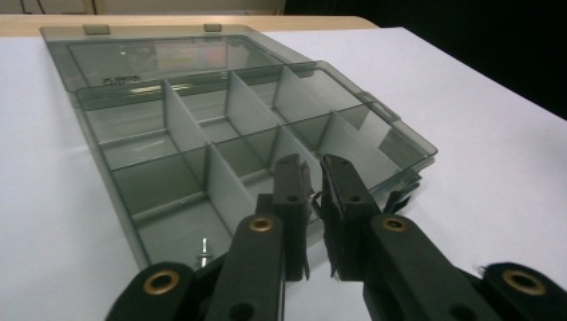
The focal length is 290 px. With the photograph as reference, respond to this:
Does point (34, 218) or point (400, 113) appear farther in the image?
point (400, 113)

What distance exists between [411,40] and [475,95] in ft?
0.55

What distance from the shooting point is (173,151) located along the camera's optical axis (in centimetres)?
19.5

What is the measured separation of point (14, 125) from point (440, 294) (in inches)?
9.45

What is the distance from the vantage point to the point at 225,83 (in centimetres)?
21.1

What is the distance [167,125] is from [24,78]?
115 millimetres

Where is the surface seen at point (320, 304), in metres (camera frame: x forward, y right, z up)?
(0.150, 0.019, -0.075)

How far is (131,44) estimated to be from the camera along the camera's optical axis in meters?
0.27

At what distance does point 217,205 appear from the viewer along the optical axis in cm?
16.9

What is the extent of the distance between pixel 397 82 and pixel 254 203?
318 mm

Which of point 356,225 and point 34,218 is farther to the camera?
point 34,218

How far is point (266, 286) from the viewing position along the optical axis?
5.3 centimetres

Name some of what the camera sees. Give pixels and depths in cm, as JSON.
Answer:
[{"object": "small screw", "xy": [203, 252], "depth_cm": 15.3}, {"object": "box", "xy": [201, 134], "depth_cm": 15.6}]

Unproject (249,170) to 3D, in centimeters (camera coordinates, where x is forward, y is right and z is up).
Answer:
(19.3, -2.3, -0.7)

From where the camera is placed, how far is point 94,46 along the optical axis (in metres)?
0.25

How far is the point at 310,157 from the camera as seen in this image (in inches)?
6.59

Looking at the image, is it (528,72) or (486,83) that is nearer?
(486,83)

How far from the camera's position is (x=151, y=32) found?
29.4 cm
